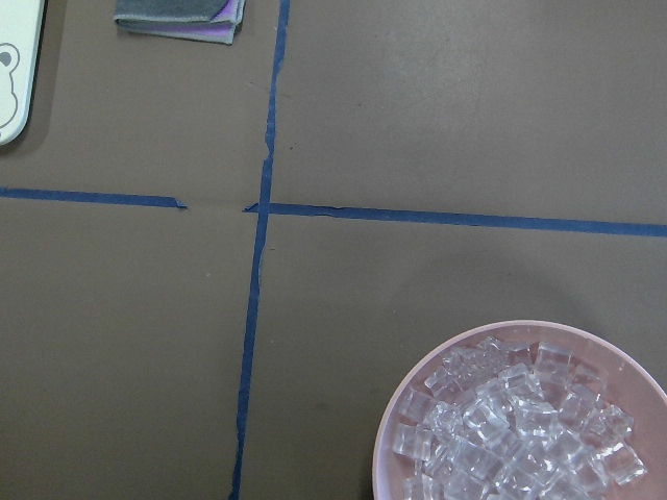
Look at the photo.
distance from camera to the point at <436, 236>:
42 cm
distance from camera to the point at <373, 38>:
45 cm
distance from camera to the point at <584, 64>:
43 cm
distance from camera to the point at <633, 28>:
42 cm
